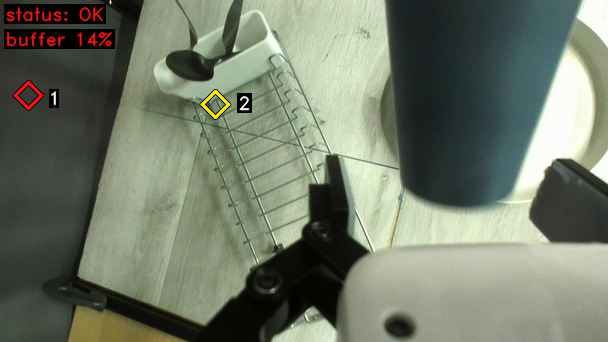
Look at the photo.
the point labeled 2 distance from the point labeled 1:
25.4 cm.
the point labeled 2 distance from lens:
52.8 cm.
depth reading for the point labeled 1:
47.5 cm.
